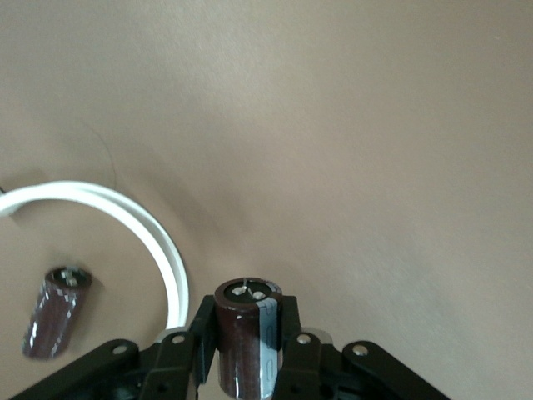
[request] Estimate the physical length of the dark brown capacitor at (65, 285) from the picture.
[reply] I make the dark brown capacitor at (65, 285) about 6.7 cm.
[request] Guess how far the dark brown capacitor at (65, 285) is from the lens.
[reply] 22.3 cm or so.
